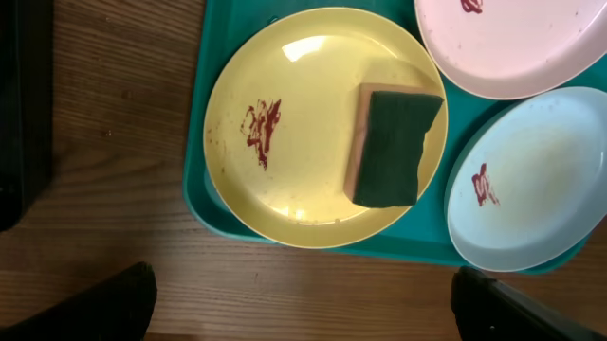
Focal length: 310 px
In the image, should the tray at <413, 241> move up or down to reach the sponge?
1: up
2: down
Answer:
1: up
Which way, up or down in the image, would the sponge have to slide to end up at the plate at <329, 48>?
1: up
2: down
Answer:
1: up
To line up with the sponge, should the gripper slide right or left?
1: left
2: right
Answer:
2: right
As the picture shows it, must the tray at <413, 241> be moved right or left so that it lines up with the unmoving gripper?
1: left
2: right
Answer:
1: left
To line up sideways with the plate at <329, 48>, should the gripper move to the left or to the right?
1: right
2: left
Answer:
1: right
